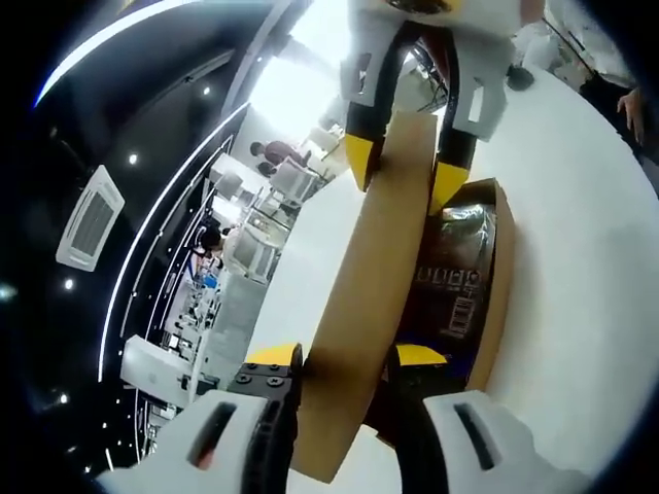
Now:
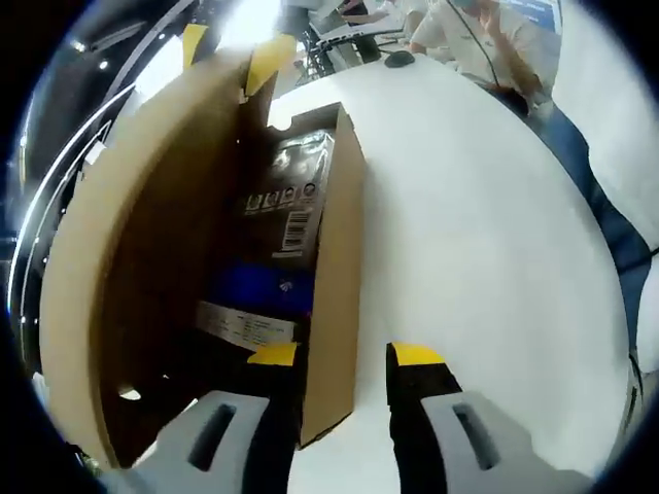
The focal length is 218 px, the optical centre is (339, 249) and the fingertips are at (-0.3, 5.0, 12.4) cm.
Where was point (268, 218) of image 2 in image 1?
[438, 296]
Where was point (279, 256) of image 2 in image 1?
[446, 334]
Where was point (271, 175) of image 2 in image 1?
[438, 250]
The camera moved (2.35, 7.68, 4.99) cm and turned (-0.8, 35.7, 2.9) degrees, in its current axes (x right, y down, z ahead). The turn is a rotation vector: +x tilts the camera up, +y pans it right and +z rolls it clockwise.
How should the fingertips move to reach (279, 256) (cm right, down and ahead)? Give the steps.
Same point in image 1: (446, 334)
Lens distortion: too large to triangulate
Depth ≈ 16.2 cm
Right of the camera = (x - centre x) · depth / focal length = (279 - 339) · 16.2 / 218 = -4.5 cm
Down from the camera = (y - centre y) · depth / focal length = (256 - 249) · 16.2 / 218 = 0.5 cm
Offset = (right, down, depth) - fingertips = (-4.5, 0.5, 16.2) - (-0.3, 5.0, 12.4) = (-4.2, -4.5, 3.8) cm
Is that point where the fingertips would close? no
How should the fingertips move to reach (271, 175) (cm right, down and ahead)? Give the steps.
Same point in image 1: (438, 250)
Lens distortion: too large to triangulate
Depth ≈ 20.9 cm
Right of the camera ≈ -7.1 cm
Down from the camera ≈ -7.7 cm
Offset = (right, down, depth) - fingertips = (-7.1, -7.7, 20.9) - (-0.3, 5.0, 12.4) = (-6.8, -12.7, 8.5) cm
Is that point where the fingertips would close? no
